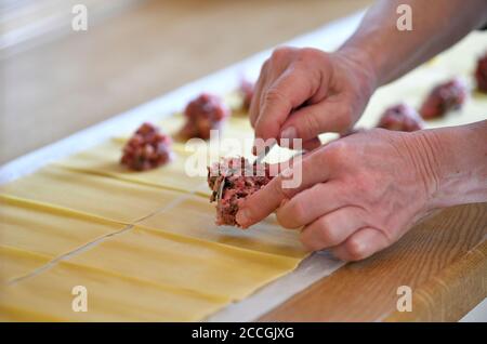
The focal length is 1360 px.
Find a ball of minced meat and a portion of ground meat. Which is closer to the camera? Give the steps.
Ball of minced meat: at (203, 116), depth ≈ 113.0 cm
Portion of ground meat: at (235, 185), depth ≈ 91.5 cm
Compare the depths: 91.5 < 113.0
Closer: portion of ground meat
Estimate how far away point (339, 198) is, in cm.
85.5
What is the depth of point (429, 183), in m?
0.873
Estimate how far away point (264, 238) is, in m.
0.917
